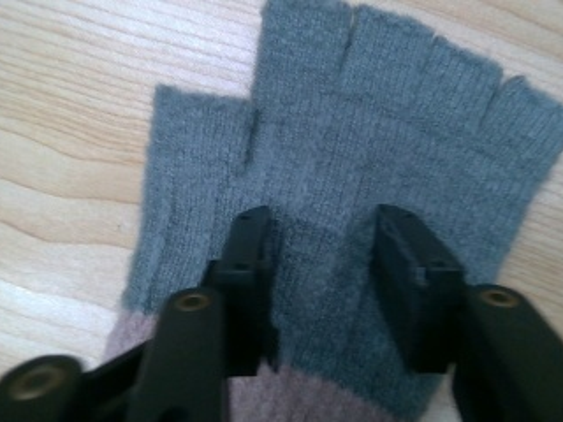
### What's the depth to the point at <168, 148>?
11.6 cm

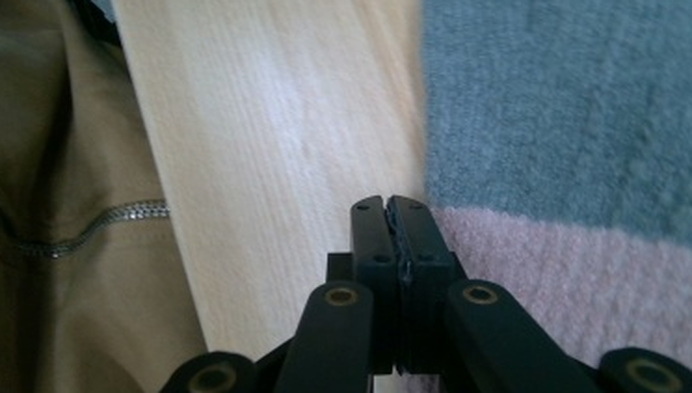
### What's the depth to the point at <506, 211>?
11.0 cm

